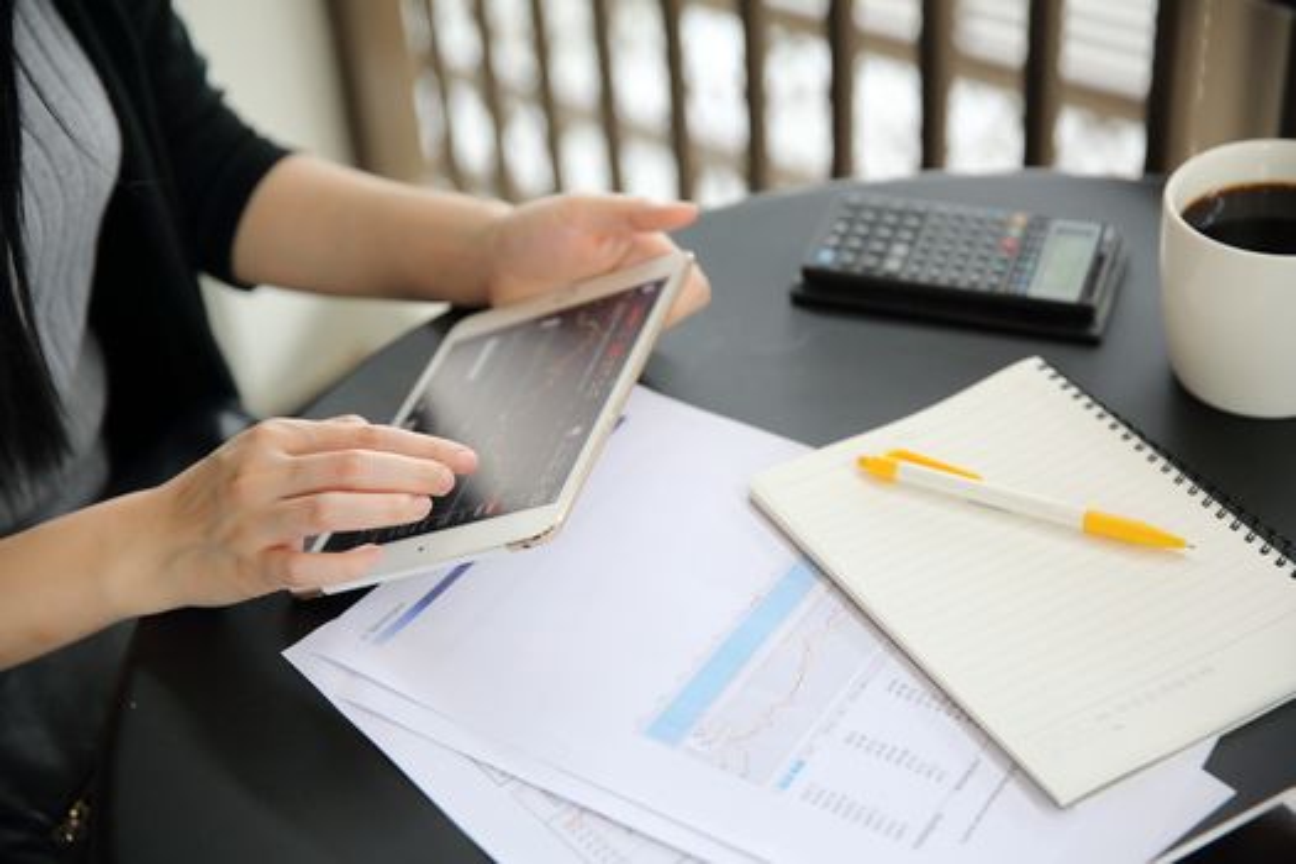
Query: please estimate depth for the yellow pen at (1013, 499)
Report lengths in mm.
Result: About 875 mm.
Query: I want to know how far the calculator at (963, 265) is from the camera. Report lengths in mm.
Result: The calculator at (963, 265) sits about 1009 mm away.
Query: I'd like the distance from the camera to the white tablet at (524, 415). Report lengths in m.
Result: Looks like 0.933 m.
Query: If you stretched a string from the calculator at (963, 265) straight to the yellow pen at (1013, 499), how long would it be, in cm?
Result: About 16.8 cm apart.
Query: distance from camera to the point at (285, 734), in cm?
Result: The camera is 84.7 cm from the point at (285, 734).
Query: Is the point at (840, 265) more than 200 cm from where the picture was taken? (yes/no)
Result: no
